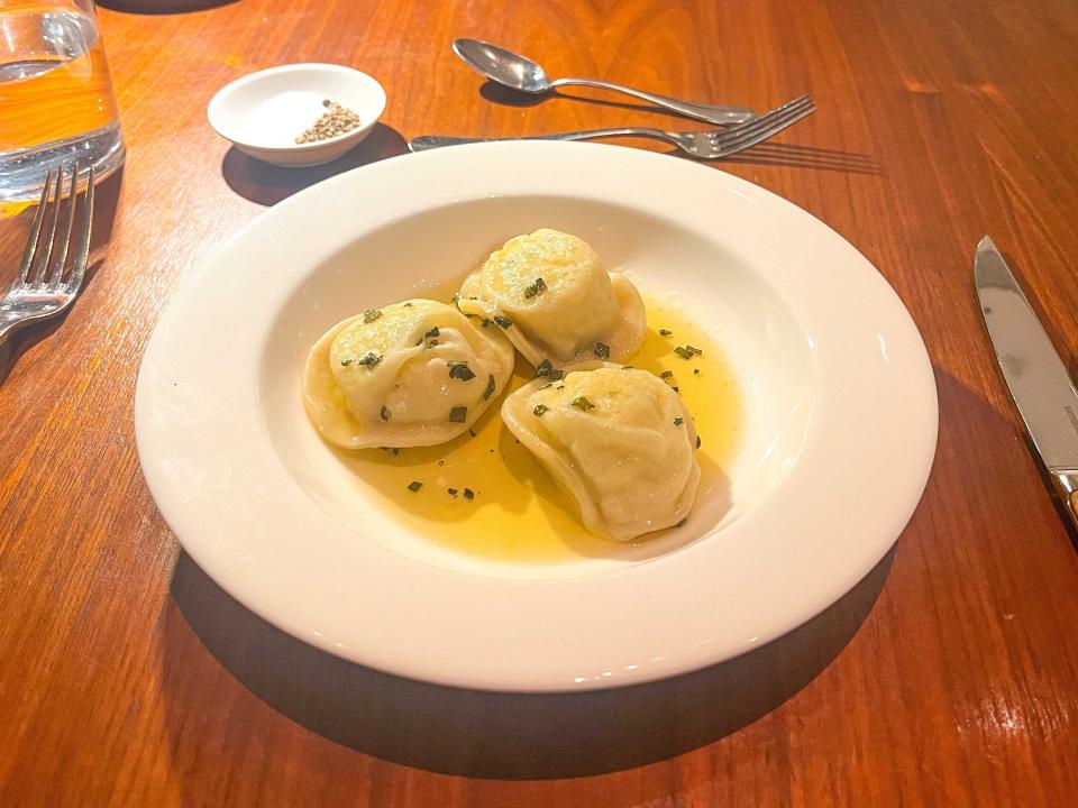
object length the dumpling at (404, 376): 0.071m.
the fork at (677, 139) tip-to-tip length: 0.177m.
